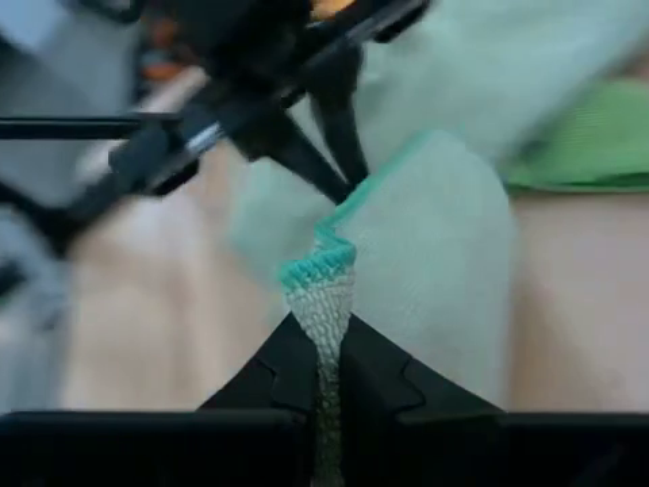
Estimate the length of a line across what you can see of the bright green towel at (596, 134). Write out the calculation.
Real size ≈ 5.6 cm
Edges: (596, 88), (596, 191)
Size in the image = 191 - 88 = 103 px
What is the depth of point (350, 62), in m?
0.203
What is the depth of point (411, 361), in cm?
7.2
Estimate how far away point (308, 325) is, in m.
0.088
